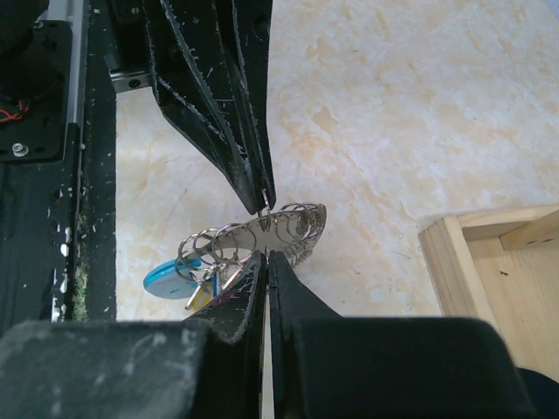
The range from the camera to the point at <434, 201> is 393 mm.
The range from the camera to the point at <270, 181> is 162 mm.
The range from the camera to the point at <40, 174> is 341 mm.
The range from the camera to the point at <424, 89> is 464 mm.
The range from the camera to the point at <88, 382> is 30 mm.
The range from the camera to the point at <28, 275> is 302 mm.
